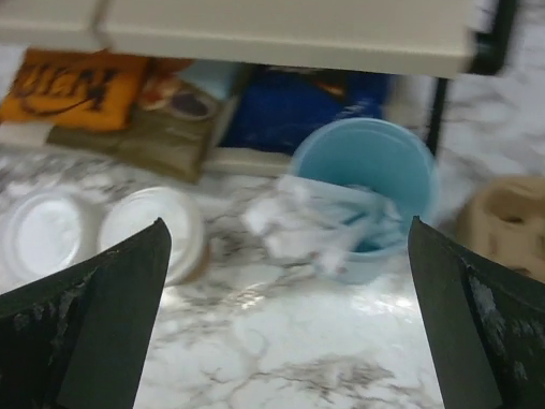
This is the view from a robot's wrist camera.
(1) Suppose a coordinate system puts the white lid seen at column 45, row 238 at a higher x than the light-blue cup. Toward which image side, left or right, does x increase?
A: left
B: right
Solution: A
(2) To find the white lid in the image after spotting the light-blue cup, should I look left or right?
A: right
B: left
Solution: B
